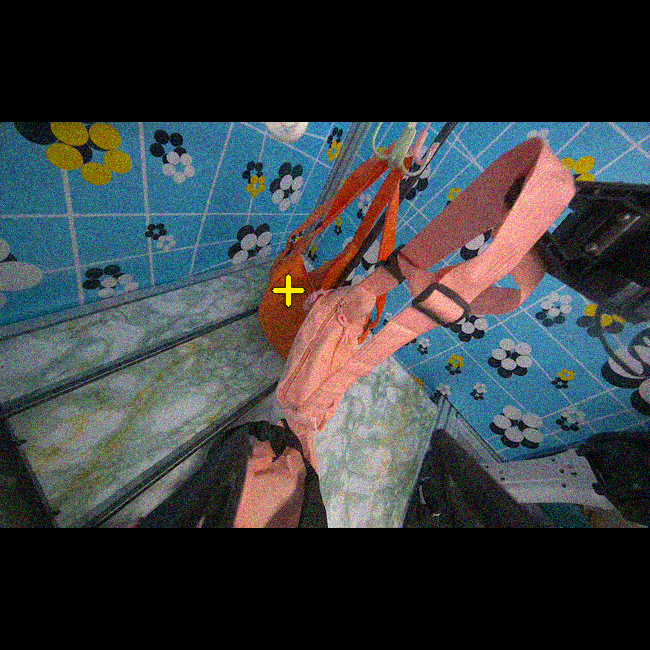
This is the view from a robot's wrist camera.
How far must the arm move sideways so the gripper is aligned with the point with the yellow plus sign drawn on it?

left 10.6 cm

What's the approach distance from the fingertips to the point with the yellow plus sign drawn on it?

41.6 cm

